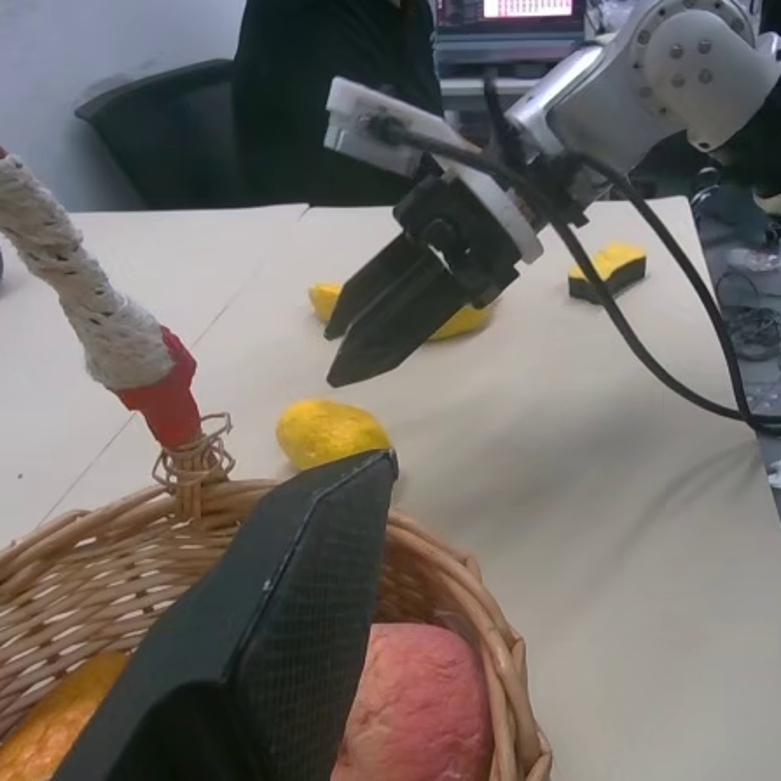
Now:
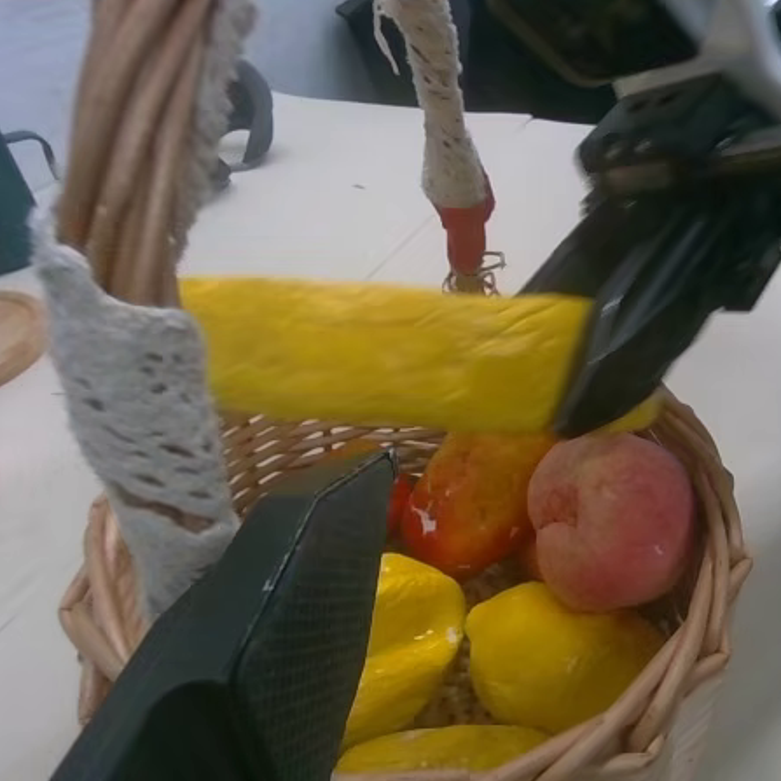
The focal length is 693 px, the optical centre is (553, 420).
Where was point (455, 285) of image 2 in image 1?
[172, 466]
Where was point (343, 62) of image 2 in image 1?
[95, 169]
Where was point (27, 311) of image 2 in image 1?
out of view
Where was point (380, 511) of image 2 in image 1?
on the gripper
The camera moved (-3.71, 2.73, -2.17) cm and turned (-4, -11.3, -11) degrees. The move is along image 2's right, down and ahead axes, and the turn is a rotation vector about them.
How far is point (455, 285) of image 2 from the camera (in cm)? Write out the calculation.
Match in image 1: (172, 466)
Lens distortion: small
With the camera's turn undone = (172, 466) rotated by (4, 11.3, 11) degrees = (336, 361)
Parallax in x = 336 − 455 = -119 px
Pixels from centre = 336 − 553 = -217 px
Depth = (focal length × move right − pixels from centre × move ahead) / parallax = (693 × (-3.71) − (-217) × (-2.17)) / (-119) = (-2571.03 − 470.89) / (-119) = -3041.92 / (-119) = 25.6 cm
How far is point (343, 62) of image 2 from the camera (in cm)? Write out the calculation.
Match in image 1: (95, 169)
Lens distortion: too large to triangulate
Depth ≈ 92.0 cm
